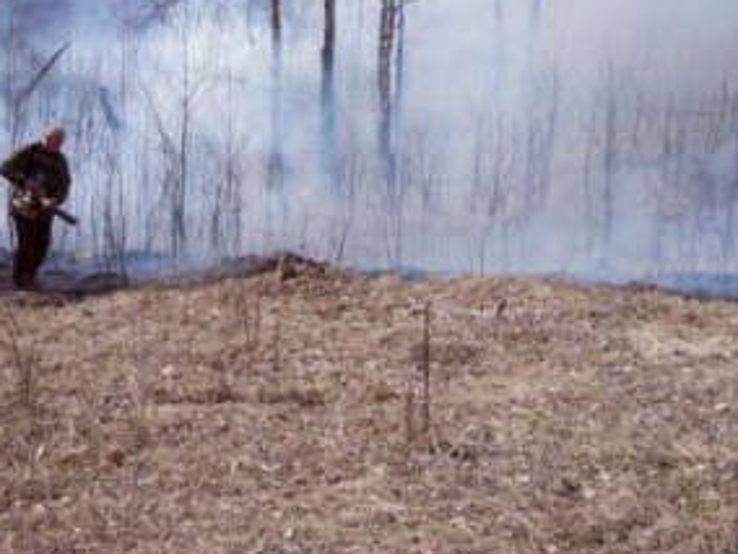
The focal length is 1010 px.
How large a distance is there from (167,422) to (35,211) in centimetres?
463

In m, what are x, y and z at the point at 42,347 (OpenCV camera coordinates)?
(-2.60, 0.55, 8.24)

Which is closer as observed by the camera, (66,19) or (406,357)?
(406,357)

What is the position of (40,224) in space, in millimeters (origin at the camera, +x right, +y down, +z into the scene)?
(-3313, -532, 10390)

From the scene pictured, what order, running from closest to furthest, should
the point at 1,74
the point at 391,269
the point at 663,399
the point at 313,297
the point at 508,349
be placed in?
the point at 663,399 < the point at 508,349 < the point at 313,297 < the point at 391,269 < the point at 1,74

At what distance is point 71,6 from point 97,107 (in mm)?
7411

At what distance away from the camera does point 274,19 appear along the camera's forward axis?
14.6 metres

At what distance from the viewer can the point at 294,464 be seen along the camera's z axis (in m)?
5.70

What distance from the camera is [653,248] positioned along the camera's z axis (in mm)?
13687

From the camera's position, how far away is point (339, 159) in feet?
51.3

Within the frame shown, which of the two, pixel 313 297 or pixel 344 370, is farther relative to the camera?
pixel 313 297

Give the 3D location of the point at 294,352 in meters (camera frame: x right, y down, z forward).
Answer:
(-0.57, 0.58, 7.94)

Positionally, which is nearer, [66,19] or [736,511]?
[736,511]

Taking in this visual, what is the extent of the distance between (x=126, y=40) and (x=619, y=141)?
861 centimetres

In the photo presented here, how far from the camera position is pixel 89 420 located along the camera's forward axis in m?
6.46

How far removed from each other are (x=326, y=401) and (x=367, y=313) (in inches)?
94.3

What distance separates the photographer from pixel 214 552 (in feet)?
15.3

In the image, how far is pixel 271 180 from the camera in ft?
49.4

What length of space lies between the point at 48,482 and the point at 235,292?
4.41 metres

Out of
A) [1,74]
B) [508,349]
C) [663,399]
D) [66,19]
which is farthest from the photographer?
[66,19]

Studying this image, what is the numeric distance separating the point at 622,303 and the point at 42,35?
14.5 metres

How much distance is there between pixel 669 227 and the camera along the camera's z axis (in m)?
14.5

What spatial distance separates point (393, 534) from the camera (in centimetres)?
481
